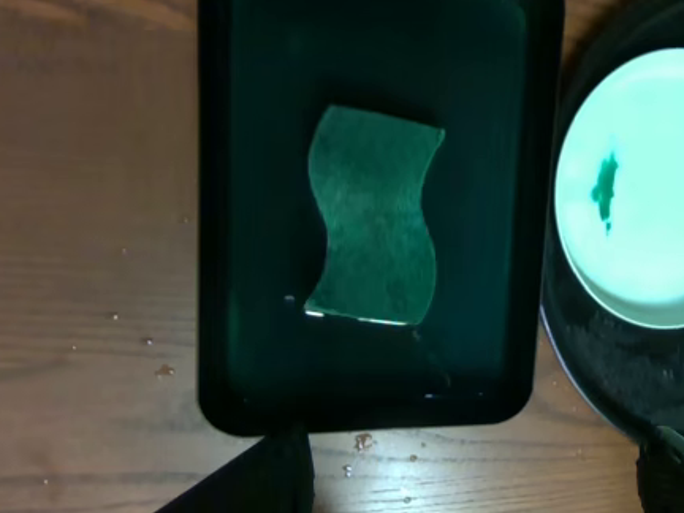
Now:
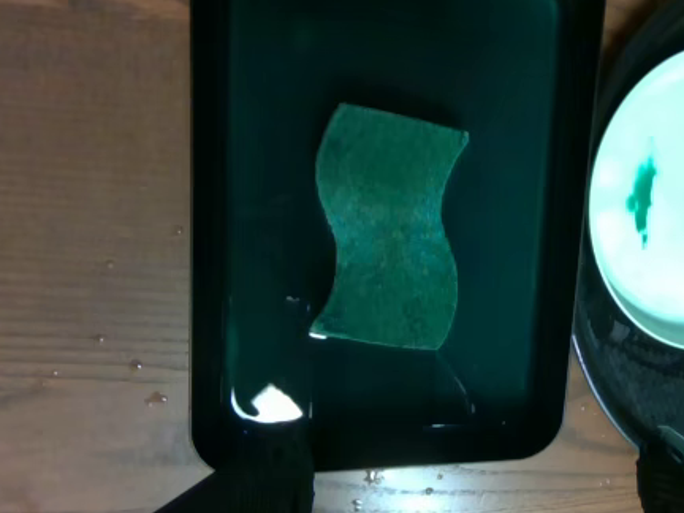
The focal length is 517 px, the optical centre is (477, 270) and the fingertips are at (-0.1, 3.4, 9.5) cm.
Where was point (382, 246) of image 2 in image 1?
[367, 231]
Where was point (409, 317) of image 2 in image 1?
[392, 295]
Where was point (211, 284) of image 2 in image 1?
[215, 266]
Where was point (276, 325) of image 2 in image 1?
[273, 303]
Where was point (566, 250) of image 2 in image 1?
[532, 236]
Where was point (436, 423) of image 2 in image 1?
[419, 394]
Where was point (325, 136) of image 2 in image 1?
[316, 134]
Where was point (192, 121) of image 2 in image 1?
[197, 120]
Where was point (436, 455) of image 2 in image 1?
[416, 420]
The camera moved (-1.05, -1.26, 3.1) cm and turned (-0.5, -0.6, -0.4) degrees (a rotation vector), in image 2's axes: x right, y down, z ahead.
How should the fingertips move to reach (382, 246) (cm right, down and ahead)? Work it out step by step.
Match in image 1: (367, 231)
Lens distortion: small
Corrected for the turn = (367, 231) rotated by (0.5, 0.6, 0.4) degrees = (373, 226)
Disparity in y = 226 − 246 = -20 px
Pixels from centre = 226 − 270 = -44 px
Depth = (focal length × move down − pixels from centre × move ahead) / disparity = (517 × (-1.26) − (-44) × 3.1) / (-20) = (-651.42 − (-136.4)) / (-20) = -515.02 / (-20) = 25.8 cm
Right of the camera = (x − centre x) × depth / focal length = (382 − 477) × 25.8 / 517 = -4.7 cm
Down from the camera = (y − centre y) × depth / focal length = (246 − 270) × 25.8 / 517 = -1.2 cm
Offset = (right, down, depth) − fingertips = (-4.7, -1.2, 25.8) − (-0.1, 3.4, 9.5) = (-4.6, -4.6, 16.3) cm
Would closing now pinch that exact spot? no
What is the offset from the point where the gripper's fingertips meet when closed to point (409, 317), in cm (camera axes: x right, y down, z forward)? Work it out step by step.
Match in image 1: (392, 295)
Lens distortion: small
Corrected for the turn = (392, 295) rotated by (0.5, 0.6, 0.4) degrees = (397, 290)
Disparity in y = 290 − 317 = -27 px
Pixels from centre = 290 − 270 = 20 px
Depth = (focal length × move down − pixels from centre × move ahead) / disparity = (517 × (-1.26) − 20 × 3.1) / (-27) = (-651.42 − 62) / (-27) = -713.42 / (-27) = 26.4 cm
Right of the camera = (x − centre x) × depth / focal length = (409 − 477) × 26.4 / 517 = -3.5 cm
Down from the camera = (y − centre y) × depth / focal length = (317 − 270) × 26.4 / 517 = 2.4 cm
Offset = (right, down, depth) − fingertips = (-3.5, 2.4, 26.4) − (-0.1, 3.4, 9.5) = (-3.4, -1.0, 16.9) cm
Would closing now pinch that exact spot? no
